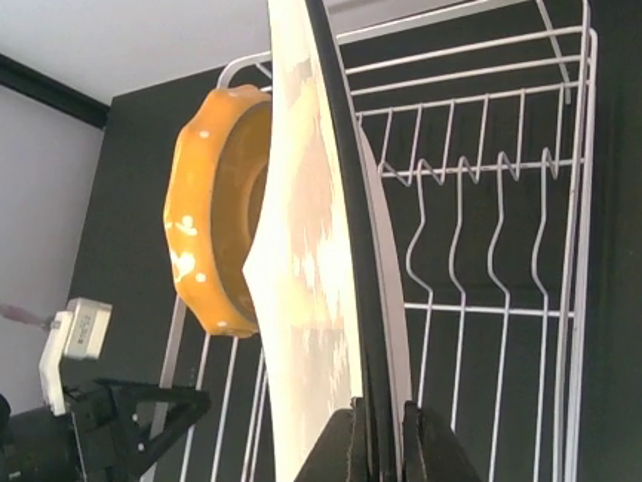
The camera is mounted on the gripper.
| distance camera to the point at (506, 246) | 43.5 centimeters |
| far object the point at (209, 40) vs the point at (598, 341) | the point at (209, 40) |
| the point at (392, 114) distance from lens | 53.0 centimeters |
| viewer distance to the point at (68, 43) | 70.9 centimeters |
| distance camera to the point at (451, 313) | 44.8 centimeters |
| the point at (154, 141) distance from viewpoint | 74.9 centimeters |
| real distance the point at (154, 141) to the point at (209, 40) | 16.1 centimeters |
